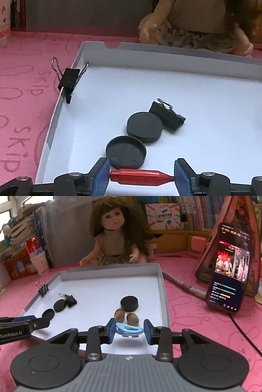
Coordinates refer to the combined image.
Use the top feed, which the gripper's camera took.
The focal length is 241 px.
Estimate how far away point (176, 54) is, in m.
0.313
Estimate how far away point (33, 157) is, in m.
0.188
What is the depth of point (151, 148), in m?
0.214
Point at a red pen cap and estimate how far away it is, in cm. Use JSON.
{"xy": [141, 176], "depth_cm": 13.9}
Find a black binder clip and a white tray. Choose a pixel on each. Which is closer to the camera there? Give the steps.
Black binder clip: pixel (167, 113), depth ≈ 23.5 cm
White tray: pixel (209, 54), depth ≈ 31.8 cm
Depths: 23.5 < 31.8
Closer to the camera: black binder clip
